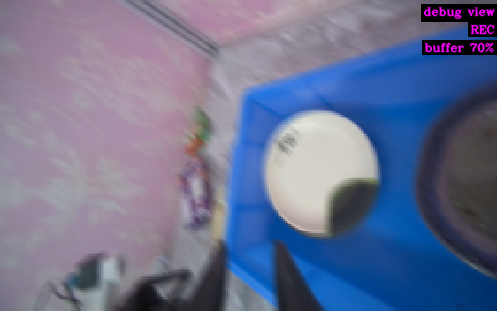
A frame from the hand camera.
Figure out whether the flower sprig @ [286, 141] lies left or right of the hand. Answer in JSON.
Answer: {"result": "right"}
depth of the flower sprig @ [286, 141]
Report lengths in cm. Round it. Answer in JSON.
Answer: {"result_cm": 28}
